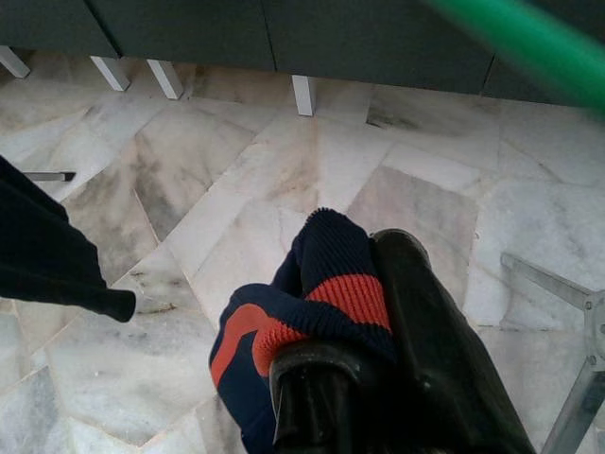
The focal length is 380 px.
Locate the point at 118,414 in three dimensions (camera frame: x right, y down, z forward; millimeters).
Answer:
(-343, 358, 711)

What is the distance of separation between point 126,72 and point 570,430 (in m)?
1.349

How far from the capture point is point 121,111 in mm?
1114

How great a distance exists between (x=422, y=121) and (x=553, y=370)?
0.592 m

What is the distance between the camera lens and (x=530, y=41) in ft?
0.290

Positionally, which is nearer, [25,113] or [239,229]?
[239,229]

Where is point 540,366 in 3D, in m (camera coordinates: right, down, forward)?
(0.406, 0.243, 0.644)

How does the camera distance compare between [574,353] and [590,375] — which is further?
[574,353]

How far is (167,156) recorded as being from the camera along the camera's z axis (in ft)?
3.284

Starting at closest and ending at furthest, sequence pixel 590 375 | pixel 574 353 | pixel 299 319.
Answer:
1. pixel 299 319
2. pixel 590 375
3. pixel 574 353

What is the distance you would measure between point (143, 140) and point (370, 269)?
3.604ft

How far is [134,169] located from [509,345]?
0.938 m

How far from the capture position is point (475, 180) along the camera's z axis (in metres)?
0.837

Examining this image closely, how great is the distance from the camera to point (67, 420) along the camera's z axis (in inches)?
28.40

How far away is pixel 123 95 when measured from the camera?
3.769 ft

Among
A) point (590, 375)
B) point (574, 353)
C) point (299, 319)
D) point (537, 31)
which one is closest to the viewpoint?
point (299, 319)

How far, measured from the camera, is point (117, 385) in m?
0.737

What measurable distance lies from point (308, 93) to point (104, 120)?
623 millimetres

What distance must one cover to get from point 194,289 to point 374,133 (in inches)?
22.05

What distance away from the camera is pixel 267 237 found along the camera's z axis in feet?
2.762

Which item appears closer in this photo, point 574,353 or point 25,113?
point 574,353

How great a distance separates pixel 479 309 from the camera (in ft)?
2.307

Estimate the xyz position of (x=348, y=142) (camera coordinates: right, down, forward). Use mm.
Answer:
(114, -199, 935)
